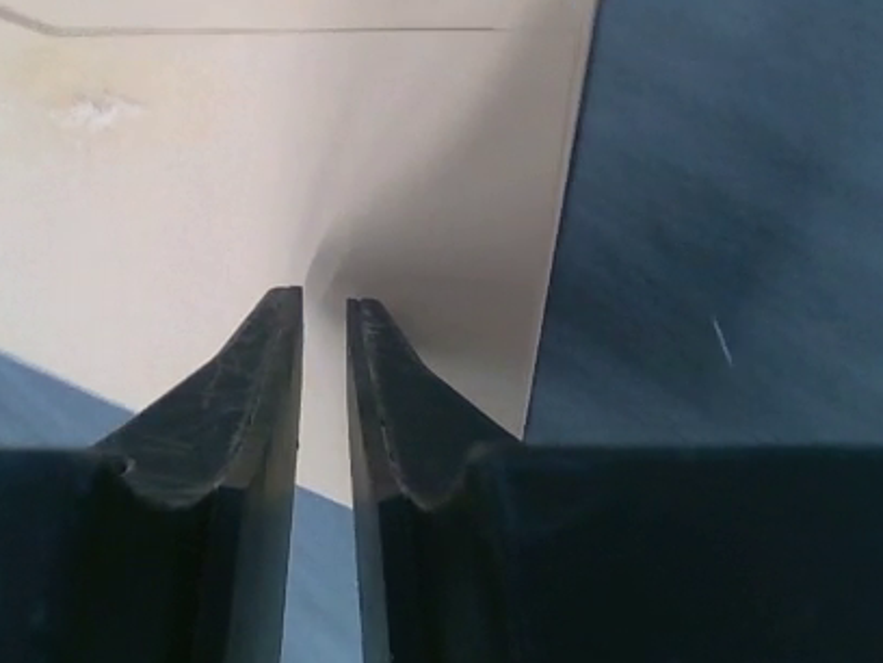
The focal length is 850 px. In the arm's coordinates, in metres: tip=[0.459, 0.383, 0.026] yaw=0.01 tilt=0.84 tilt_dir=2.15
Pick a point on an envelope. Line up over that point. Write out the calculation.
Envelope: at (187, 1)
Spot straight below the gripper: (333, 312)
Error right in the picture ≈ -0.029 m
Error up in the picture ≈ 0.055 m
Picture right, in the arm's axes = (cos(yaw), sin(yaw)) = (cos(0.01), sin(0.01)) = (1.000, 0.010)
Picture up, in the arm's axes = (-sin(yaw), cos(yaw)) = (-0.010, 1.000)
Move = error right × picture right + error up × picture up = -0.029 × (1.000, 0.010) + 0.055 × (-0.010, 1.000) = (-0.030, 0.055) m
Goal = tip + move = (0.459, 0.383) + (-0.030, 0.055) = (0.429, 0.438) m
Distance to move = √((-0.030)² + 0.055²) = 0.063 m
Lined up already (within 0.02 m)? 0.063 ≥ 0.02, so no
